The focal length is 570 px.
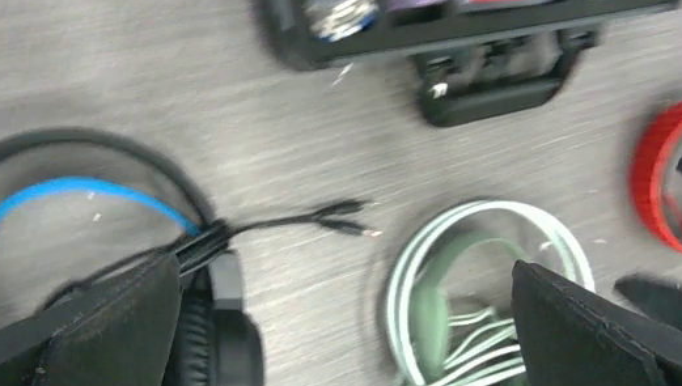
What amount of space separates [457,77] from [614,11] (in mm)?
125

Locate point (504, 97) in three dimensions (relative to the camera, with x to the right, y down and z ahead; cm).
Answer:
(12.4, -7.2, 42.5)

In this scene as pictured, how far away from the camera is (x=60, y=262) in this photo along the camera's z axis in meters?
0.36

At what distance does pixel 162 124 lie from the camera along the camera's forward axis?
366mm

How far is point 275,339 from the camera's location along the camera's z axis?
421 mm

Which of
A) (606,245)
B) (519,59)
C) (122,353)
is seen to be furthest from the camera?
(606,245)

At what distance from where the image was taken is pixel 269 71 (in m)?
0.38

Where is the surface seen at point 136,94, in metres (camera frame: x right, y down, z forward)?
(-0.128, -0.061, 0.357)

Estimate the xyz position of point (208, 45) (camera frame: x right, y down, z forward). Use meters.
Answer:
(-0.085, -0.095, 0.367)

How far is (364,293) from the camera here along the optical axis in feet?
1.45

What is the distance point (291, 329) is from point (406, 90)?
0.20 meters

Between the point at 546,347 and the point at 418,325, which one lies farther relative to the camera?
the point at 418,325

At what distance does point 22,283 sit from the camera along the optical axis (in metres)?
0.35

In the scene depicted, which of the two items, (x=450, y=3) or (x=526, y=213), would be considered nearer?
(x=450, y=3)

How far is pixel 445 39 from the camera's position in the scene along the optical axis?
36.8 centimetres

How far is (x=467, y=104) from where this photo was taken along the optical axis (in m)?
0.41

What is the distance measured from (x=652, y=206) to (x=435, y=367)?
25.3 cm

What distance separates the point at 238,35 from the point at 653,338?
333 millimetres

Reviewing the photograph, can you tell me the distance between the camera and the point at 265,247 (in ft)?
1.33

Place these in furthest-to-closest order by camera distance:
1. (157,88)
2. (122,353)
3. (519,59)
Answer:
(519,59) > (157,88) > (122,353)

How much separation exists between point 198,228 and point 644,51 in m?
0.42

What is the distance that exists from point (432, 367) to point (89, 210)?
26.4 cm

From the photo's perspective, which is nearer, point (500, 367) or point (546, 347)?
point (546, 347)
